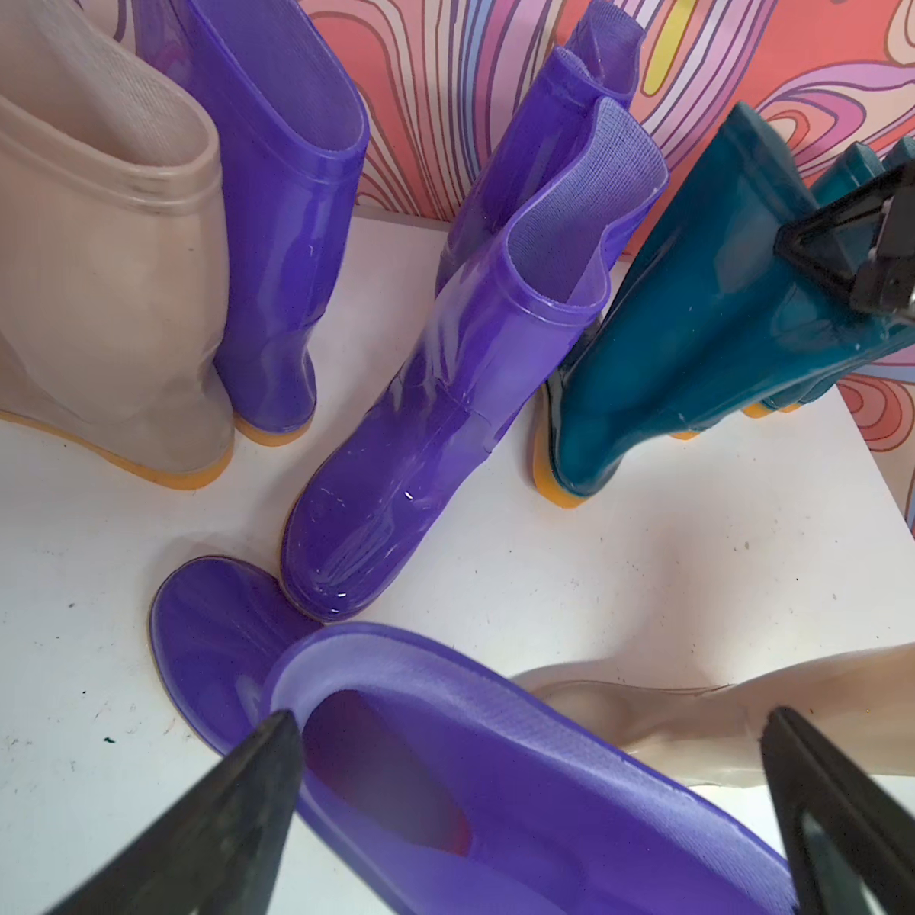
Q1. Where along the depth axis is the translucent purple rubber boot located at (x=247, y=55), counting from the camera? Tell me briefly.
A1. Depth: 7.7 in.

Q2. Determine the lateral and vertical displacement of the end effector required to align it with the translucent purple rubber boot located at (x=247, y=55) in the gripper's frame. Tell me briefly.
A2. 4.3 in to the left and 5.0 in up.

